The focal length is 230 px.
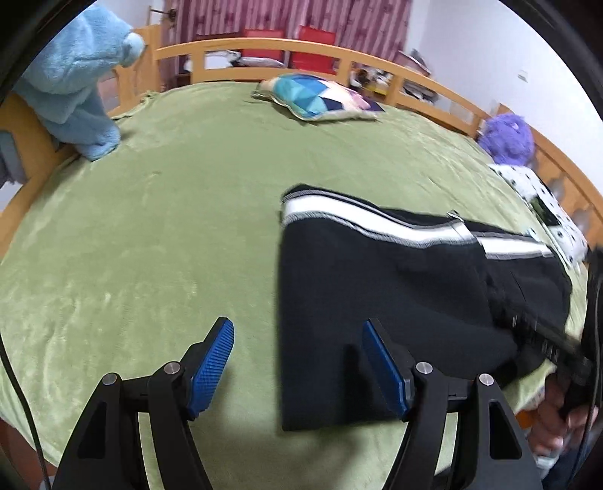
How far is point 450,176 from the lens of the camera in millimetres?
495

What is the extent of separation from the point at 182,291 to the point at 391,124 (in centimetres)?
85.3

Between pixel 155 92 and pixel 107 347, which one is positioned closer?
pixel 107 347

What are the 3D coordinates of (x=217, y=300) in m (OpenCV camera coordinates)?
(-0.073, 0.035, 0.200)

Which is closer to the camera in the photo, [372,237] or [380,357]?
[380,357]

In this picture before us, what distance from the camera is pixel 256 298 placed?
0.682 feet

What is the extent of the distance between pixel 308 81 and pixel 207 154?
0.430 meters

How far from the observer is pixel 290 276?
188mm

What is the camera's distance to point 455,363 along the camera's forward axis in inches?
5.85

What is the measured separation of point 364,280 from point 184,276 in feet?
0.557

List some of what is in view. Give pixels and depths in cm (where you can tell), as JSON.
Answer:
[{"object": "patchwork pillow", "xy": [320, 100], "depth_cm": 50.5}, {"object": "dotted cloth", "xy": [543, 203]}, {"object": "purple plush", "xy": [508, 139]}, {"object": "wooden rail", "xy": [241, 45]}, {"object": "blue plush", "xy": [71, 78]}, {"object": "green blanket", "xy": [150, 245], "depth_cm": 22.7}]

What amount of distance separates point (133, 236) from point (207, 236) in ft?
0.332

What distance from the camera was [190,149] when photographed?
1.236 feet

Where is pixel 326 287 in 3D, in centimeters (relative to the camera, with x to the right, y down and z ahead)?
(2.2, 2.0, 18.3)

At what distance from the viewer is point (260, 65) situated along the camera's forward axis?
1267 mm

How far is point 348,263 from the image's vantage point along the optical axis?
199 mm

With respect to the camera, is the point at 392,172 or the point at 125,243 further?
the point at 392,172

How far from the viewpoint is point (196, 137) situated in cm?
41.7
